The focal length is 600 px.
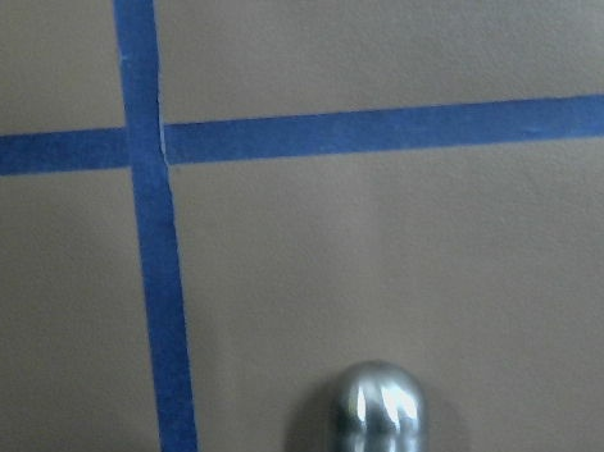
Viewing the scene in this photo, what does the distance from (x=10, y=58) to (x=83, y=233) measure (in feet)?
0.149

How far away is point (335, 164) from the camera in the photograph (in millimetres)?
143

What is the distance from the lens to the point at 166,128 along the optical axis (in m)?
0.146

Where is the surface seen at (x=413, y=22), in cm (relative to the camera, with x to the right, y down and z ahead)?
(2.6, -4.7, 13.8)

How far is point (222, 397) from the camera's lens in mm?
153

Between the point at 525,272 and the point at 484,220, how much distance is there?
0.016 metres

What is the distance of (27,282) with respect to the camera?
15.4 cm

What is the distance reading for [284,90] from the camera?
0.142 meters

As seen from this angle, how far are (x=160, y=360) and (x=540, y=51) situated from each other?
0.119 m

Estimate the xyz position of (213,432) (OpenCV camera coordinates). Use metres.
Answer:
(-0.023, 0.053, 0.154)

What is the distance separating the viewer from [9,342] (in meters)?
0.157

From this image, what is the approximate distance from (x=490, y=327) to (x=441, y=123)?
51 millimetres

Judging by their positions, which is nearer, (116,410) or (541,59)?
(541,59)

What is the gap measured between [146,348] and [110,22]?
0.080 m

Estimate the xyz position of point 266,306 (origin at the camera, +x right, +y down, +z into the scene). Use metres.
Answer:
(-0.009, 0.020, 0.149)

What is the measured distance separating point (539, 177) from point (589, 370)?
50 mm

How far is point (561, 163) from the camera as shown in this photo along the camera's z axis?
13.8 centimetres

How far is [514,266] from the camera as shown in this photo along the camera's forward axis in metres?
0.142

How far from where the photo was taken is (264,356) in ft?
0.494
